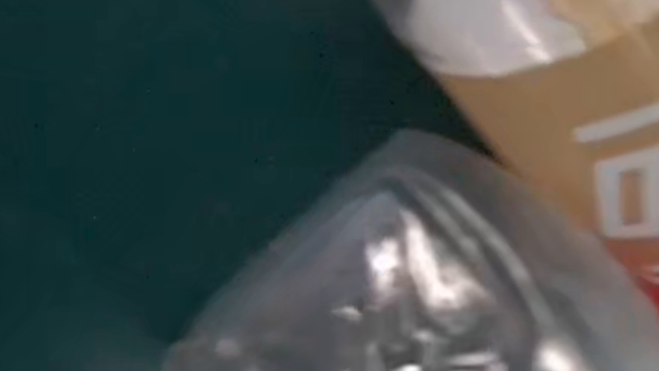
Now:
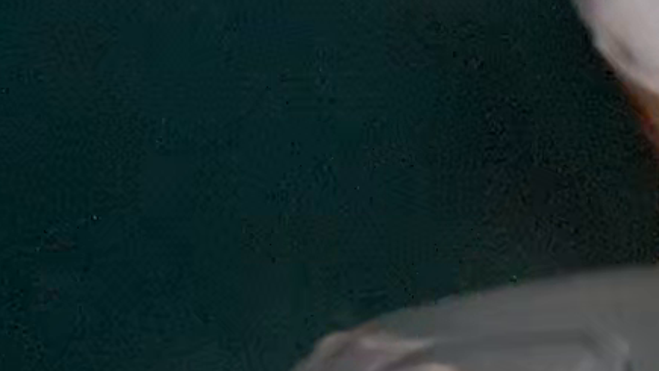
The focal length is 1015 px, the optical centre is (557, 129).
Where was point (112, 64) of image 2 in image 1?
[42, 43]
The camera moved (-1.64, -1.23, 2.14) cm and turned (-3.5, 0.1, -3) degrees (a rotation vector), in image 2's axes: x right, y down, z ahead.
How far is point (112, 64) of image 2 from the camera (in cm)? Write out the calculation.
Same point in image 1: (42, 43)
Lens distortion: small
Without the rotation = (42, 43) rotated by (3.5, -0.1, 3) degrees = (43, -47)
Parallax in y = -47 − 64 = -111 px
Pixels from centre = -47 − 129 = -176 px
Depth = (focal length × move down − pixels from centre × move ahead) ÷ parallax = (1015 × (-1.23) − (-176) × 2.14) ÷ (-111) = (-1248.45 − (-376.64)) ÷ (-111) = -871.81 ÷ (-111) = 7.9 cm
